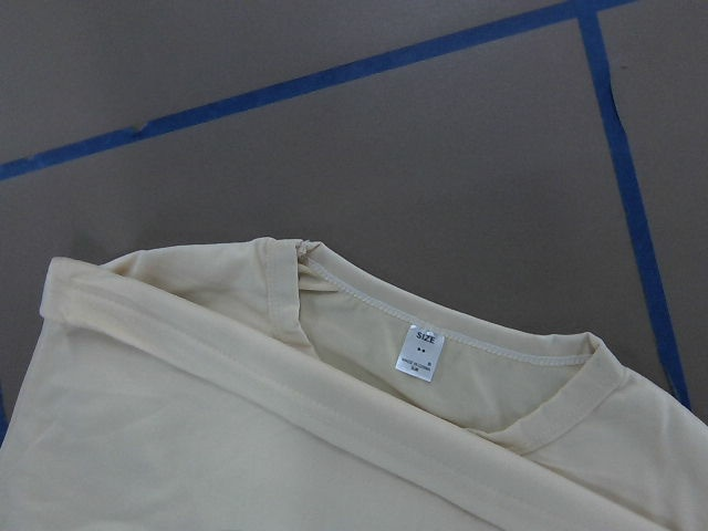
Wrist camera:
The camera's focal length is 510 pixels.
Q: What depth does the camera see the point at (x=355, y=92) at? (in centimeters) Roughly is fine. Leave out the unit.
A: 29
Q: In this picture, how far from the camera is the point at (x=528, y=211)? (in centimeters) Roughly is fine. Leave out the unit.
A: 28
Q: Can you tell how far the point at (x=284, y=40) is from the camera? (in centimeters) Roughly is fine. Leave out the unit.
A: 30
Q: distance from camera to the point at (x=247, y=392)? (in centimeters) Roughly is fine. Leave out the unit.
A: 29
Q: Judging from the image, how far is the point at (x=528, y=211) from the point at (x=247, y=392)? (in centimeters) Roughly is fine. Leave out the unit.
A: 18
Q: Quick one: depth of the point at (x=261, y=118)? (in centimeters) Roughly is fine. Leave out the unit.
A: 30
Q: Distance of the point at (x=582, y=285) from the lens? (in centimeters) Roughly is fine. Leave out the unit.
A: 27
